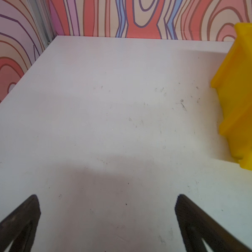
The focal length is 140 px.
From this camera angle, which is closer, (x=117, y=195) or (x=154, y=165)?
(x=117, y=195)

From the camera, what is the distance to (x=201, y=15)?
13.91 inches

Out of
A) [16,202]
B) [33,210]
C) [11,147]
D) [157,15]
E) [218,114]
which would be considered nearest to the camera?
[33,210]

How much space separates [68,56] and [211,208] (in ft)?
1.16

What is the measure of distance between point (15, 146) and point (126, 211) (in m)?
0.17

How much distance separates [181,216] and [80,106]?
19.1 centimetres

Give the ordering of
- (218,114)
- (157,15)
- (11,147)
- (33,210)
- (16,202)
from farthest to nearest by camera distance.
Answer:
(157,15) > (218,114) > (11,147) > (16,202) > (33,210)

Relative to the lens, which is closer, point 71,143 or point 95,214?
point 95,214

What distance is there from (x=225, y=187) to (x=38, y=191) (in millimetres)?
207

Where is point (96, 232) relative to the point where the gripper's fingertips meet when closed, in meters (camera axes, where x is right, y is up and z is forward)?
(-0.016, -0.047, 0.043)

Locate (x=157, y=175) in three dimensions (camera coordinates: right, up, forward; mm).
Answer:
(35, -53, 172)

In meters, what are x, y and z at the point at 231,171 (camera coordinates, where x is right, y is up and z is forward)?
(0.119, -0.048, 0.180)

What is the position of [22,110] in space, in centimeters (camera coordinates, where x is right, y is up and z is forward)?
(-17.4, 2.4, 21.7)

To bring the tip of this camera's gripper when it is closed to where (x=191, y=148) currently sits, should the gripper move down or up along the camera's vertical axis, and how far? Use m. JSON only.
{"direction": "up", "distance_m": 0.023}

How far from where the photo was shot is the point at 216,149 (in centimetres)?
19.4

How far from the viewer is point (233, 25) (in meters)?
0.36

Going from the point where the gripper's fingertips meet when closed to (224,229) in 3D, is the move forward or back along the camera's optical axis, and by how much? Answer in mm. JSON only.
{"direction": "back", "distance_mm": 22}

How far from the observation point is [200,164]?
0.18m

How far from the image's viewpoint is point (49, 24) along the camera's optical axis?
374mm

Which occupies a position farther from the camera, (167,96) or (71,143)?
(167,96)

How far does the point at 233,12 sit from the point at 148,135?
35.7 centimetres

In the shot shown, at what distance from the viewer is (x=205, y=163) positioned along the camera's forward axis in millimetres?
183

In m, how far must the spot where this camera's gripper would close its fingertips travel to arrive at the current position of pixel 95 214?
0.07

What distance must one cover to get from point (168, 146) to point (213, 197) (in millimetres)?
65

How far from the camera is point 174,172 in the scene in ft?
0.57

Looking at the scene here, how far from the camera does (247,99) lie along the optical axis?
6.62 inches

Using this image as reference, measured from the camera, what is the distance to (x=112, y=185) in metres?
0.16
